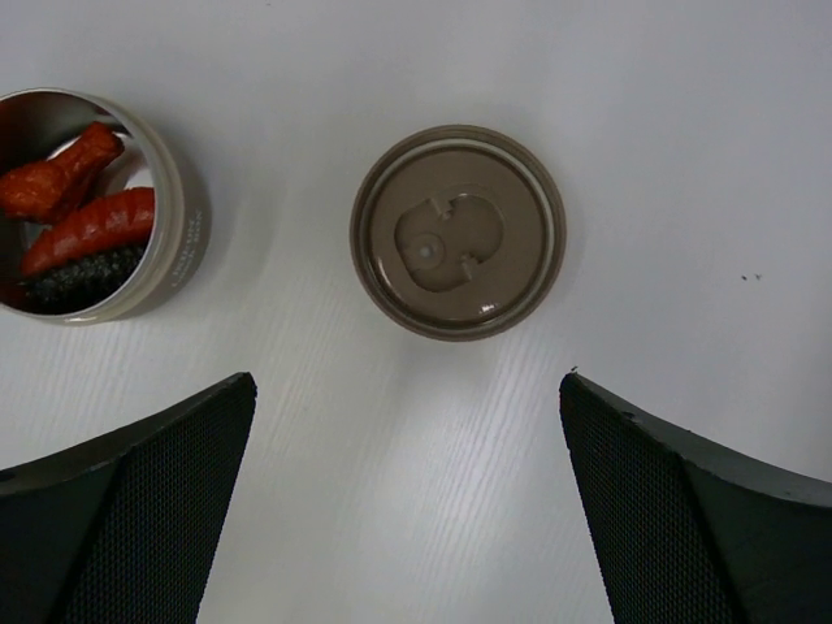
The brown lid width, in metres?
0.117m
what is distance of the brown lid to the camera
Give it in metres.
0.288m
